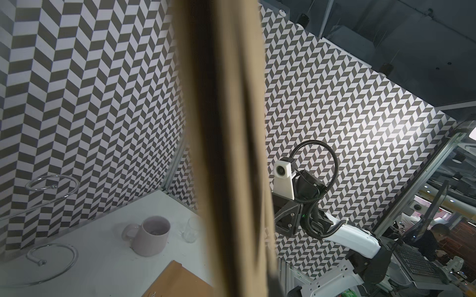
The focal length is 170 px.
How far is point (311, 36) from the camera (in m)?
0.689
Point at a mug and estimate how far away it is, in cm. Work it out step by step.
Pixel: (149, 240)
Edges: (143, 222), (154, 254)
Apparent span = sqrt((154 - 143)^2 + (254 - 222)^2) = 34 px
True span: about 11.1 cm
Depth = focal length * true span / apparent span = 170 * 11.1 / 34 = 55.5 cm
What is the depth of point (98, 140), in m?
0.470
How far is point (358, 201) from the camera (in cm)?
77.1
